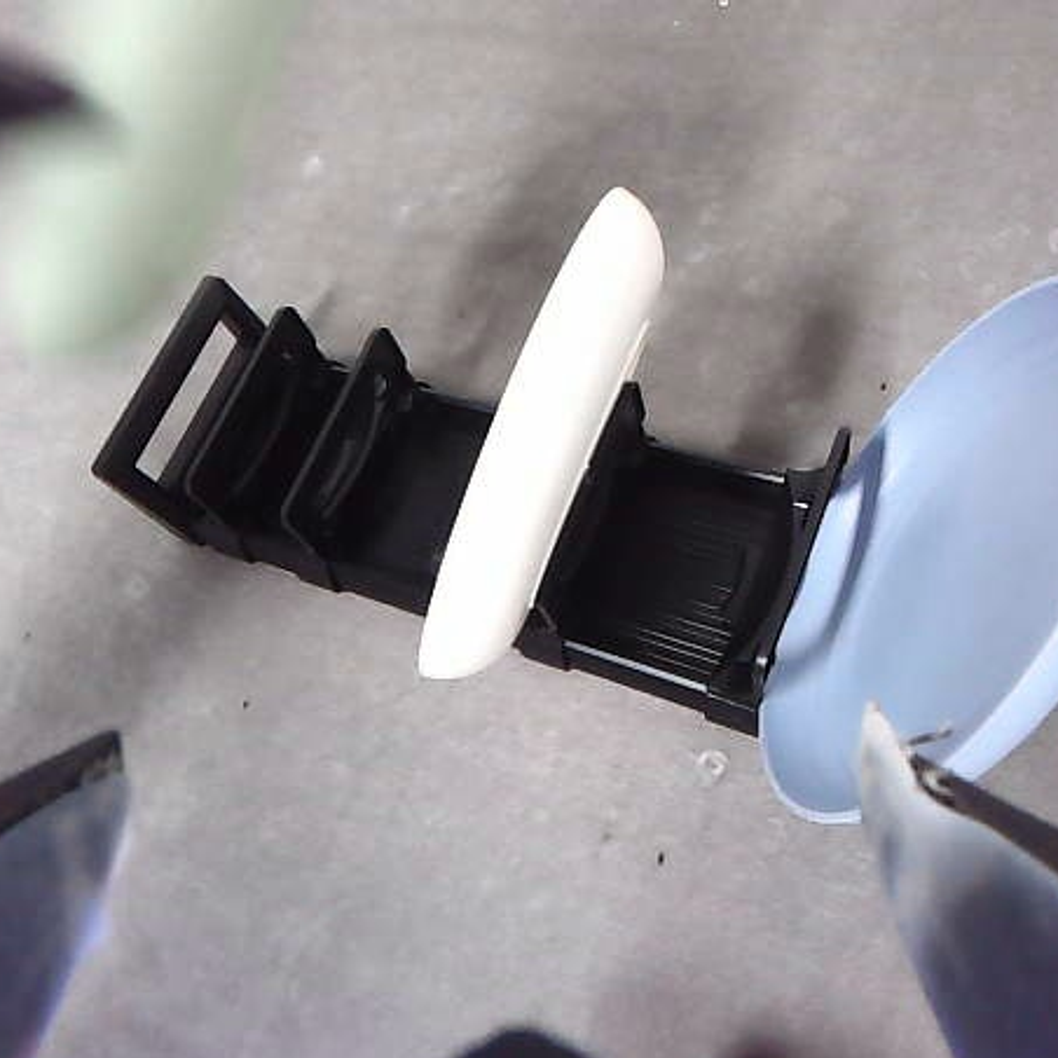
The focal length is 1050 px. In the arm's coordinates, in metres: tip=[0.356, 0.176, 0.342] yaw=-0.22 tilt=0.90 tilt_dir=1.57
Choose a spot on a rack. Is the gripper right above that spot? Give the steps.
Rack: pixel (420, 502)
Going straight down, the gripper lands at: (710, 1014)
Gap right in the image ~ -0.123 m
Gap up in the image ~ 0.238 m
Image right, in the arm's axes = (cos(yaw), sin(yaw)) = (cos(-0.22), sin(-0.22)) = (0.976, -0.218)
Image up, in the arm's axes = (-sin(yaw), cos(yaw)) = (0.218, 0.976)
Move = gap right * image right + gap up * image up = -0.123 * (0.976, -0.218) + 0.238 * (0.218, 0.976) = (-0.068, 0.259) m
Target = tip + move = (0.356, 0.176) + (-0.068, 0.259) = (0.288, 0.435) m
Length of the move = sqrt((-0.068)**2 + 0.259**2) = 0.268 m
Lined up (within 0.02 m)? 0.268 >= 0.02, so no
